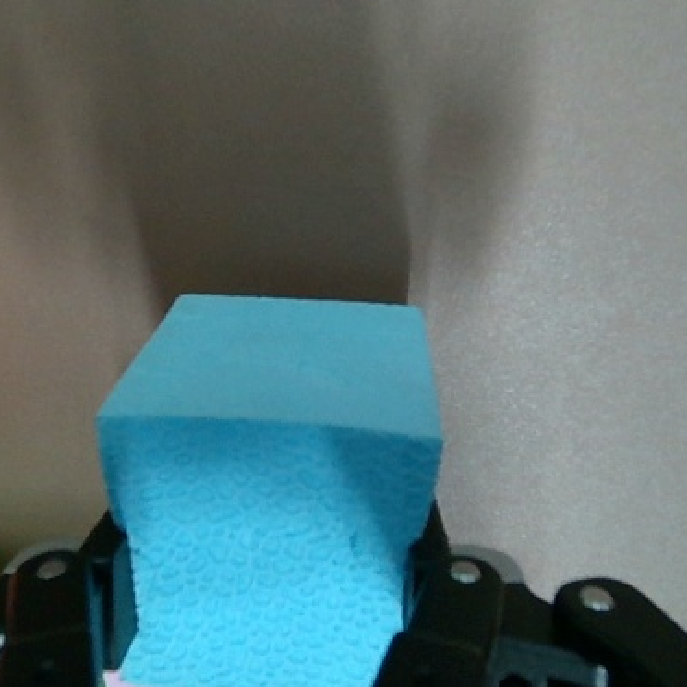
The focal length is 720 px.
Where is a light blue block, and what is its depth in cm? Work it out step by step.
Pixel: (268, 433)
Edges: (109, 491), (428, 502)
Apparent size = √((428 − 109)² + (502 − 491)²) = 319 px
True size ≈ 5.5 cm
Depth = focal length × true size / apparent size = 720 × 5.5 / 319 = 12.4 cm
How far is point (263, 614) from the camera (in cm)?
12.9
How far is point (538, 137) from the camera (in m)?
0.169
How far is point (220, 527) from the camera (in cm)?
12.4
